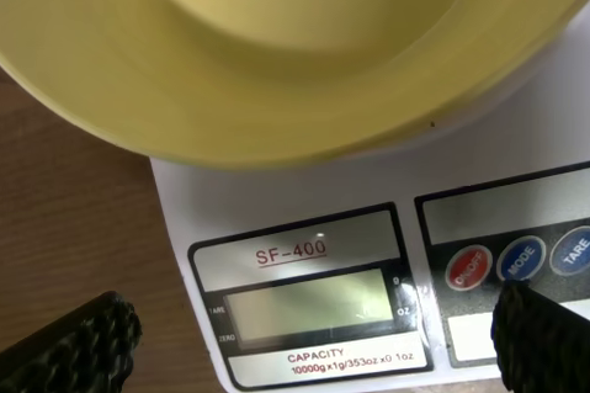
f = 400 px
In the wrist camera image, does the gripper need to move up or down to point straight at the bowl seen at (286,62)?
Answer: Go up.
In the wrist camera image, does the gripper need to move up or down to point straight at the scale seen at (312,197)?
Answer: Go up.
Along the direction of approach, how far does the scale seen at (312,197) lie ahead of the tips?
Answer: Approximately 3.3 centimeters.
